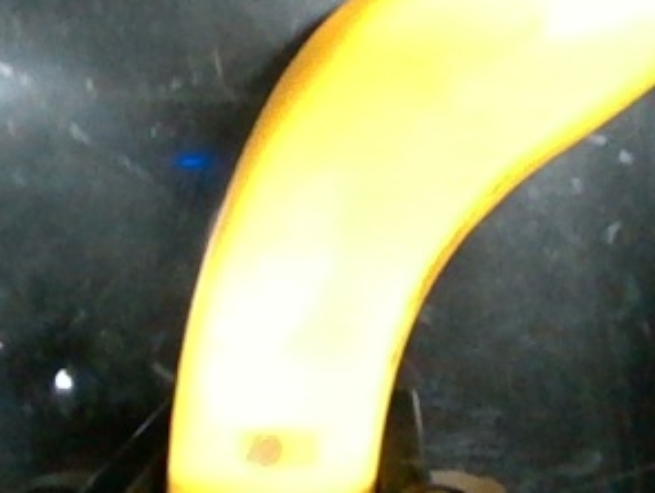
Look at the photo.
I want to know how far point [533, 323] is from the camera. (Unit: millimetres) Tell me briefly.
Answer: 169 millimetres.
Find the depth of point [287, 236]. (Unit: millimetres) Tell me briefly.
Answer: It's 117 millimetres away.
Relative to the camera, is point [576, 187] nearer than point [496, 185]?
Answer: no
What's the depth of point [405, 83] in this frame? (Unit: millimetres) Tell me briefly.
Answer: 115 millimetres.
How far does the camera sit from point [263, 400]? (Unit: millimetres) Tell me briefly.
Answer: Depth: 120 millimetres.
